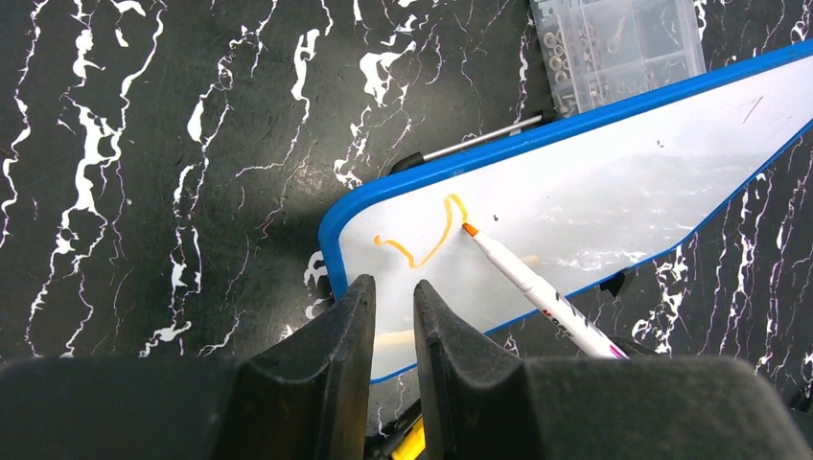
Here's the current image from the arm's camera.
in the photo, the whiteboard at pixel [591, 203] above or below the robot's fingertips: above
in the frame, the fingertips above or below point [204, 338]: above
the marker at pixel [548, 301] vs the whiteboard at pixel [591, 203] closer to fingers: marker
